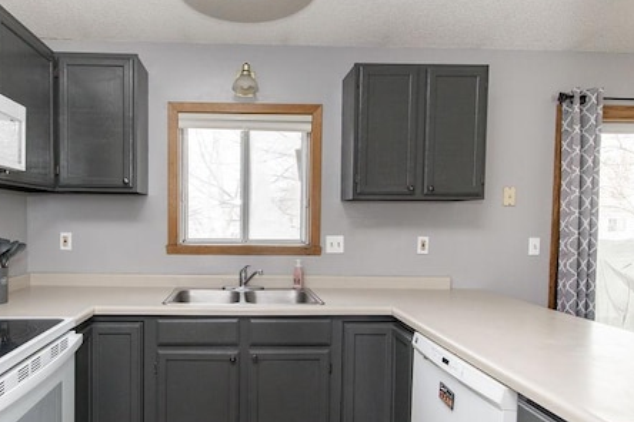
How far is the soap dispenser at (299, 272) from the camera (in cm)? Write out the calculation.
Edges: (298, 258), (298, 289)
Actual span ≈ 18.7 cm
Span in the image = 289 - 258 = 31 px
Focal length ≈ 450 px
Distance = focal length * actual span / span in the image = 450 * 18.7 / 31 = 271.5 cm
